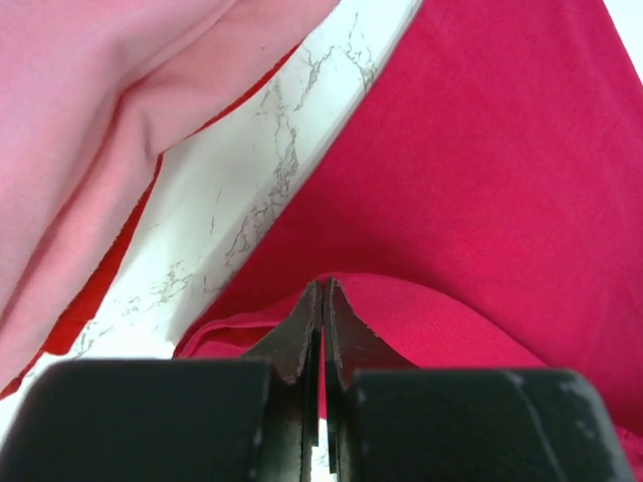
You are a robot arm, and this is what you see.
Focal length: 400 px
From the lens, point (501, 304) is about 29.2 cm away.
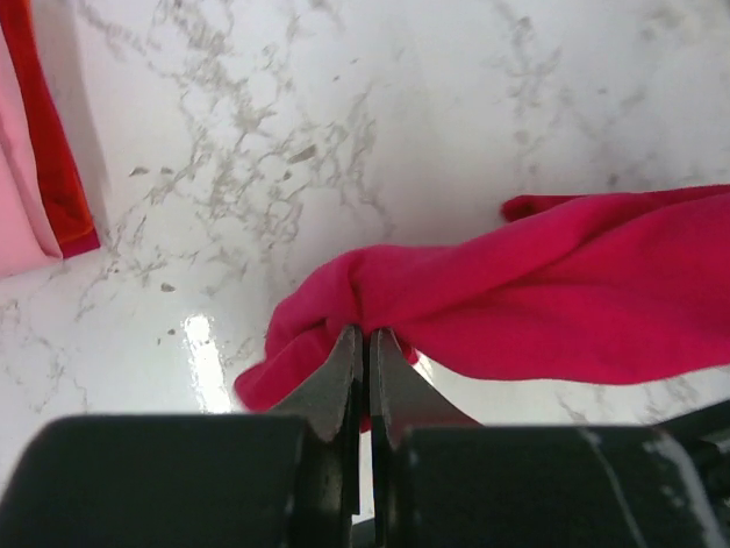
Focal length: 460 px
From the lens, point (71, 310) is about 33.7 cm away.
